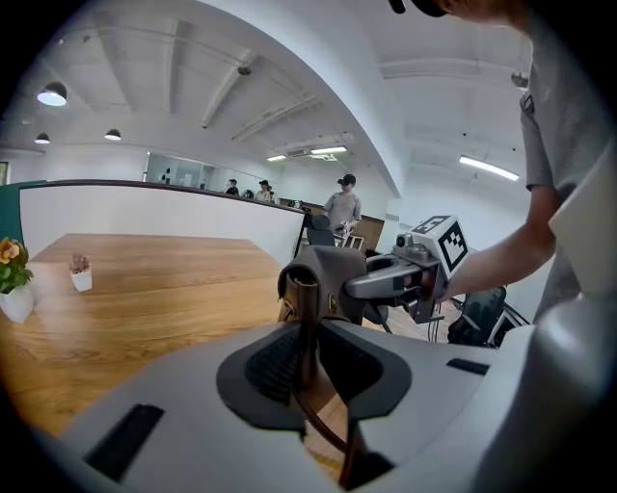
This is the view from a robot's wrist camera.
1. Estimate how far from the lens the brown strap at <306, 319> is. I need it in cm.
9.9
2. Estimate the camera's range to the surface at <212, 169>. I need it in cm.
448.1
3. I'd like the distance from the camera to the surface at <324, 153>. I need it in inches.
145.5
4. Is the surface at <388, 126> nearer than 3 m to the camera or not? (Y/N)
Y
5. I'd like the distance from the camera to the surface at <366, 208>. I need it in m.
4.184
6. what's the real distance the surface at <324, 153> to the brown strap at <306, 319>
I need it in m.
4.503
